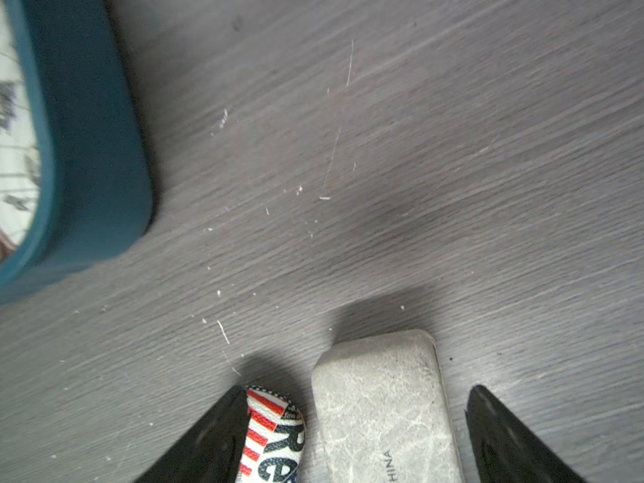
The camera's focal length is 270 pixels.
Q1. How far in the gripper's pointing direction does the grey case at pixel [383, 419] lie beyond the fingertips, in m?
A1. approximately 0.021 meters

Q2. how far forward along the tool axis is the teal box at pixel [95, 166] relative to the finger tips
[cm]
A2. approximately 8.0 centimeters

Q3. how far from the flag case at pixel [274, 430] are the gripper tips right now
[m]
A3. approximately 0.089 meters

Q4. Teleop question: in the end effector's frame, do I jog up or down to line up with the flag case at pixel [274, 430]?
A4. down

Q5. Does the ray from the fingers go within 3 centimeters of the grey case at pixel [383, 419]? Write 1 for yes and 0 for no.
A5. 0

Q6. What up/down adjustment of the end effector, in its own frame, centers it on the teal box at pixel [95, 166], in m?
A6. 0.059 meters up

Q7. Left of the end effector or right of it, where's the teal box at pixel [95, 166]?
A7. left

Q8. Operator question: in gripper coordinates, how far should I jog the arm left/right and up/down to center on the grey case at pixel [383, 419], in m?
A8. 0.010 meters to the right, 0.045 meters down

